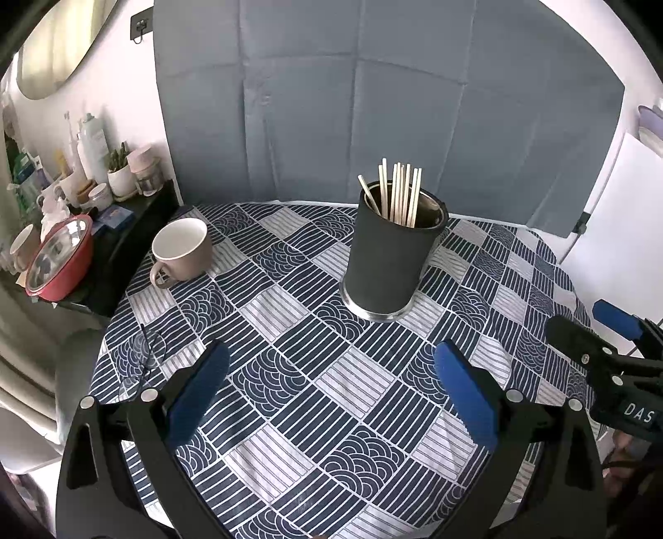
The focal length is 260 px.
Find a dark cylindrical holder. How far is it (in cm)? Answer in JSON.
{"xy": [390, 253], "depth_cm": 27.5}
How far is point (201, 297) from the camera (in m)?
0.357
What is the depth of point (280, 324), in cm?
34.1
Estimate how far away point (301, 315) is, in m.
0.355
